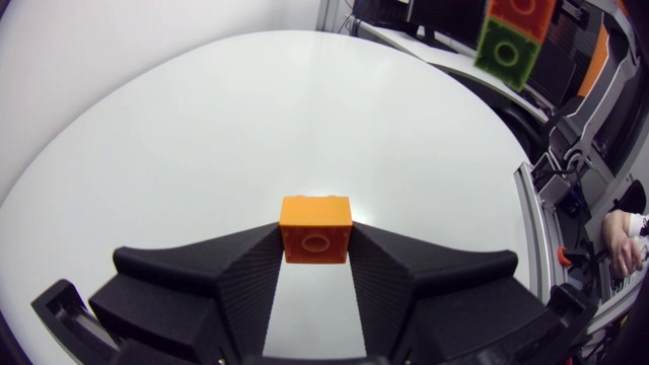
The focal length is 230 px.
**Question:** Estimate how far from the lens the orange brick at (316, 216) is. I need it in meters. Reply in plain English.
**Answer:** The estimated depth of the orange brick at (316, 216) from the camera is 0.095 m.

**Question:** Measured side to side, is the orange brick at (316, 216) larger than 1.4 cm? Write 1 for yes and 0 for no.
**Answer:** 1

